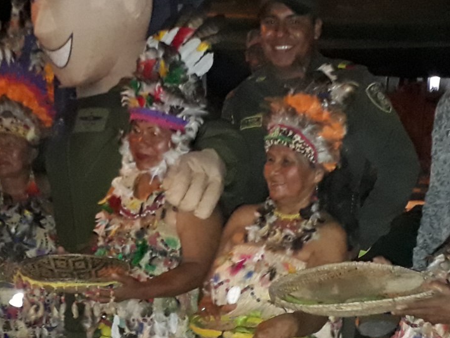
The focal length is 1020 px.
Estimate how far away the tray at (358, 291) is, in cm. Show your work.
Opposite edges: (269, 288), (427, 288)
Physical size ≈ 37.4 cm
Apparent size = 427 − 269 = 158 px
Depth = focal length × physical size / apparent size = 1020 × 37.4 / 158 = 241.4 cm
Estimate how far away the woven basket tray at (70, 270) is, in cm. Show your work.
Opposite edges: (15, 272), (125, 272)
Physical size ≈ 34.1 cm
Apparent size = 125 − 15 = 110 px
Depth = focal length × physical size / apparent size = 1020 × 34.1 / 110 = 316.2 cm
